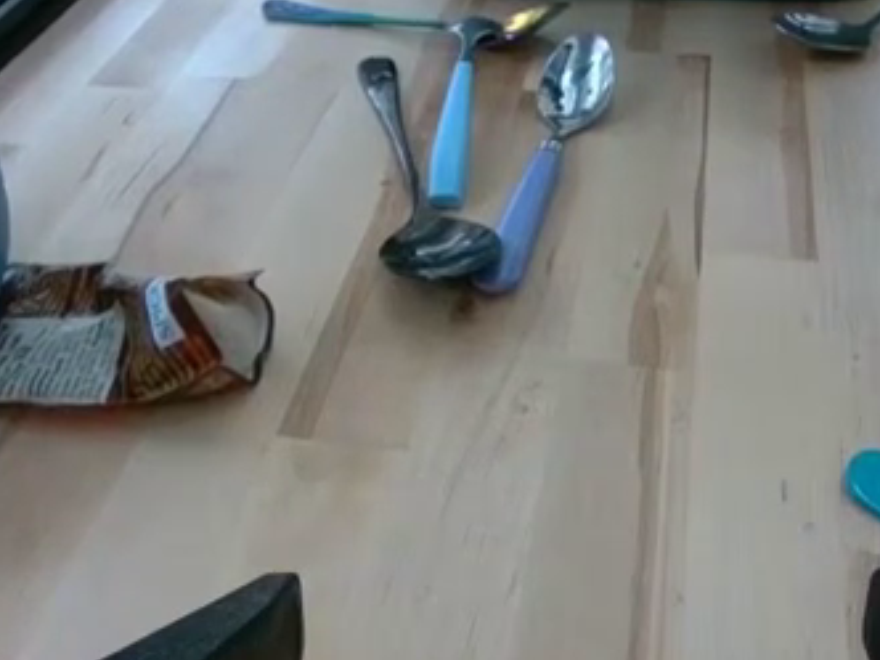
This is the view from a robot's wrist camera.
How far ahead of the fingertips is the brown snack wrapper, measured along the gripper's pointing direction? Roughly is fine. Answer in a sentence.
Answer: The along-axis distance from the fingertips to the brown snack wrapper works out to 8 inches.
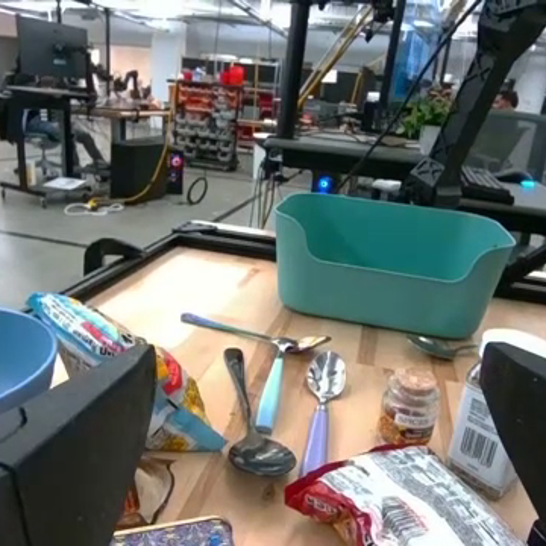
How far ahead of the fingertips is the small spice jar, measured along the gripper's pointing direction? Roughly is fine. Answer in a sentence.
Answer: The along-axis distance from the fingertips to the small spice jar works out to 8 inches.
